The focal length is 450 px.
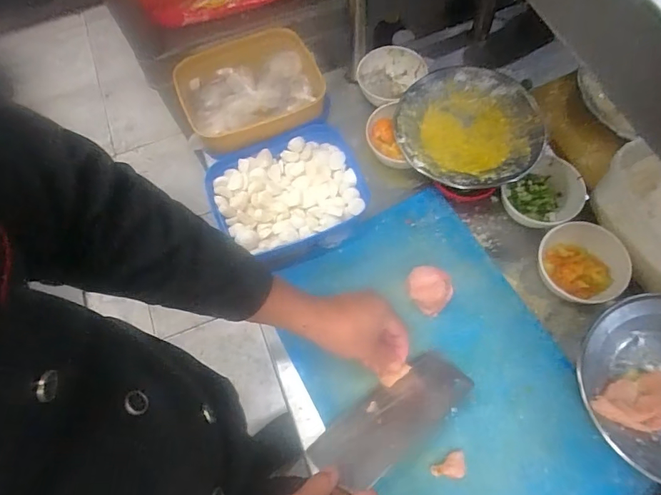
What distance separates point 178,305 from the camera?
0.441 meters

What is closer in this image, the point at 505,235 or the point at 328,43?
the point at 505,235

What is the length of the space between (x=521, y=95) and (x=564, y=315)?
0.314 metres

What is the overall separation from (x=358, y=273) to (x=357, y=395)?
160 mm

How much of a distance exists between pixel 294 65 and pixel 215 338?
1044mm

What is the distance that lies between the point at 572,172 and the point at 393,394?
394 mm

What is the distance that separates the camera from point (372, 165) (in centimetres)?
70.6

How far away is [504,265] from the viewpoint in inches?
24.60

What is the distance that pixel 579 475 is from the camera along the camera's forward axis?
0.505 metres

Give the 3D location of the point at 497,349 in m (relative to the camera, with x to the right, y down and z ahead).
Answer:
(0.210, 0.129, 0.565)

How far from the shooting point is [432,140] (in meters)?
0.652

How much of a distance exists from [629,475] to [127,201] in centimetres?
60.5

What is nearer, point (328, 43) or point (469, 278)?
point (469, 278)

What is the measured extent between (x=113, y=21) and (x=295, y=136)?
323 mm

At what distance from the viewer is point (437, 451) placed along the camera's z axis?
518 millimetres

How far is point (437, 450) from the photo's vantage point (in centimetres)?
51.9

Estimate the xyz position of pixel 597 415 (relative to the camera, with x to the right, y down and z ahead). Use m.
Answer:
(0.287, 0.181, 0.482)

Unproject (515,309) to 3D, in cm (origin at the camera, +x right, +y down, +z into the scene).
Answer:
(24.0, 8.0, 58.3)

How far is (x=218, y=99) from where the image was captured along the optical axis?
695mm

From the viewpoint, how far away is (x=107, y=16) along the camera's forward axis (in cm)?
66.4

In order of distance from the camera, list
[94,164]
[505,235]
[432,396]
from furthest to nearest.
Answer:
[505,235] → [432,396] → [94,164]

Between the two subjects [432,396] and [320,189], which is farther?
[320,189]

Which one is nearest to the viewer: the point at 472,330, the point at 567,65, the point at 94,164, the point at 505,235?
the point at 94,164
